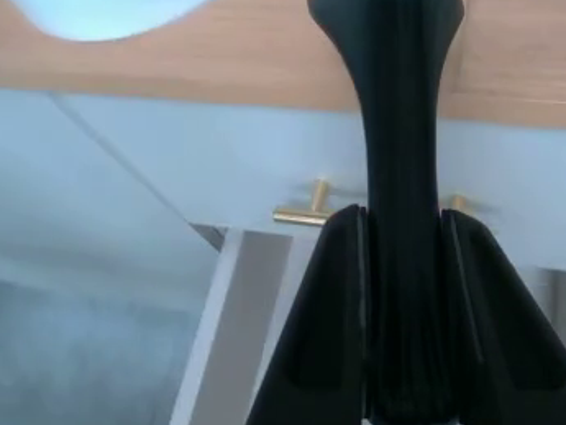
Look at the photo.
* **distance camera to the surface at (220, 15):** 311 mm.
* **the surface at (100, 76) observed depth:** 316 mm.
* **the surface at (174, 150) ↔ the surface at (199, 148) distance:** 19 mm.
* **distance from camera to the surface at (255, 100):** 296 mm.
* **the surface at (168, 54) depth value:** 308 mm.
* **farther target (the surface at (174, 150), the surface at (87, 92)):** The surface at (174, 150).
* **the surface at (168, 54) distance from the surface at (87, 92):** 55 mm.
